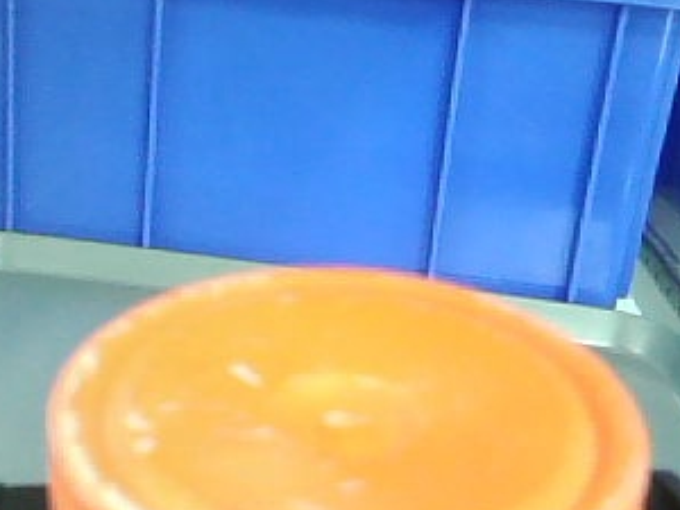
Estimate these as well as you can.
Input: How far does the blue bin at pixel <311, 103> lie from the point of view of this shot?
Output: 51.4 cm
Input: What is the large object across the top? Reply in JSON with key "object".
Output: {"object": "blue plastic bin"}
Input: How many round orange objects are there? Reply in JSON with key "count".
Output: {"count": 1}
Input: In this photo, does point <26, 62> lie less than 100 cm from the point the shot was taken from? True or false?
Output: true
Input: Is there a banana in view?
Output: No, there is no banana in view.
